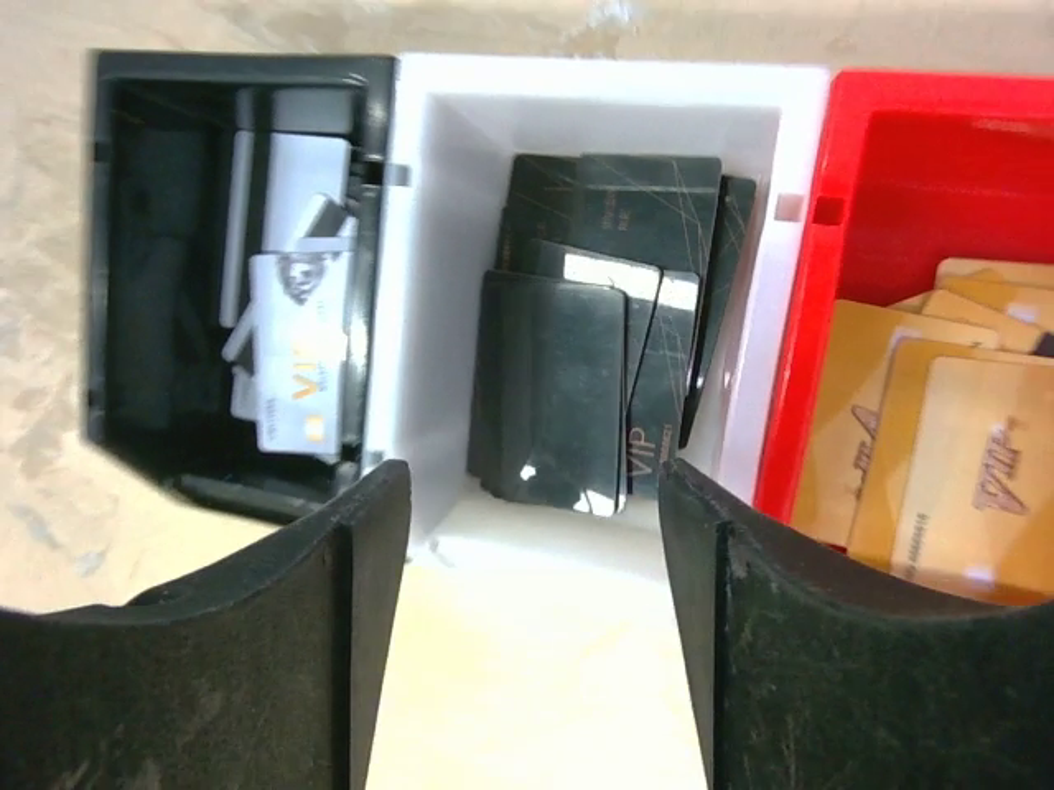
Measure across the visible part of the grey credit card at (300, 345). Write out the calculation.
Physical span ≈ 8.6 cm
Endpoints: (300, 252), (300, 453)
Span in pixels = 453 - 252 = 201 px
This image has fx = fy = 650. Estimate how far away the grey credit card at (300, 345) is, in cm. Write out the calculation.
Depth = focal length · physical span / span in pixels = 650 · 8.6 / 201 = 27.8 cm
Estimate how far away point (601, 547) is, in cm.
23.8
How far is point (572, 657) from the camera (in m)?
0.283
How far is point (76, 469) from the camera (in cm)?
35.2
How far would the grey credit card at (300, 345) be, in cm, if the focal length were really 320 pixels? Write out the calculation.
Depth = focal length · physical span / span in pixels = 320 · 8.6 / 201 = 13.7 cm
